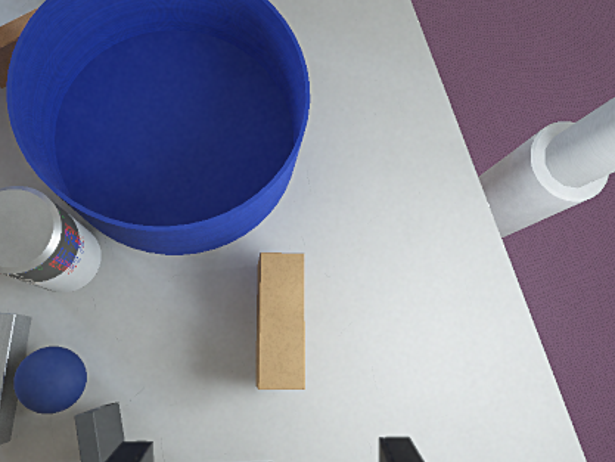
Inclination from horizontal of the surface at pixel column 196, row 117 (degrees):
0°
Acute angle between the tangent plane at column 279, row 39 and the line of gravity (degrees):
0°
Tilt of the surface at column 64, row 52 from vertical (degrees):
0°
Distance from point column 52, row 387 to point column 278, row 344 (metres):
0.186m
